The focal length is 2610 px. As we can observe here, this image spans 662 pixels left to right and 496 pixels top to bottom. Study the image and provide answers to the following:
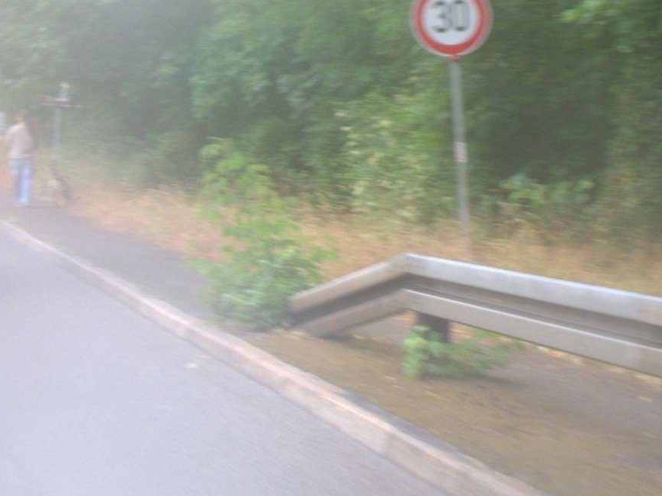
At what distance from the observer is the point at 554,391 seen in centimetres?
1378

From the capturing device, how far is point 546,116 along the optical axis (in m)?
21.6

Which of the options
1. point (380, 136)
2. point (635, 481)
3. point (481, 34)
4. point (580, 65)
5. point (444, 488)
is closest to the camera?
point (635, 481)

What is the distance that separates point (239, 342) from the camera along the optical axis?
16.8 meters

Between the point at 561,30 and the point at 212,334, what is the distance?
231 inches

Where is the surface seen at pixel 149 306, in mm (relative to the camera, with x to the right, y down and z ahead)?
(-1483, 480, 21390)

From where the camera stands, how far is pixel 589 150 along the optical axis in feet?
72.9

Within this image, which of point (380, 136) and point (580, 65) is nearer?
point (580, 65)

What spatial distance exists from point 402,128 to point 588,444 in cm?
1362

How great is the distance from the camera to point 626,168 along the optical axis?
2170cm

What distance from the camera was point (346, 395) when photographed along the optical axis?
44.1ft

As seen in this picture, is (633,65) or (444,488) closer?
(444,488)

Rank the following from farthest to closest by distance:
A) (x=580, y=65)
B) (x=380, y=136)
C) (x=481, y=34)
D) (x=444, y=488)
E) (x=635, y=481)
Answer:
(x=380, y=136), (x=580, y=65), (x=481, y=34), (x=444, y=488), (x=635, y=481)

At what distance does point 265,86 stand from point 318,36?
0.90 metres

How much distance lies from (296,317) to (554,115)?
5126 mm

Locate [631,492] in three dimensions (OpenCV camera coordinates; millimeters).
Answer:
(1124, 910, 9864)

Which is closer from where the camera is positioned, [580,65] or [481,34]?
[481,34]

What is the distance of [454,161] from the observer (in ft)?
78.1

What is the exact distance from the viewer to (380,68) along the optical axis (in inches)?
1127

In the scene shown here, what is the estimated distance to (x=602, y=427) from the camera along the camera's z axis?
39.3ft

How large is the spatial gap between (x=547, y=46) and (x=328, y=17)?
7.51m

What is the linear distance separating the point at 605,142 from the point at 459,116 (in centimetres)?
125

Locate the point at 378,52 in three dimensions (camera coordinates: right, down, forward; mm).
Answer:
(521, -2133, 28580)
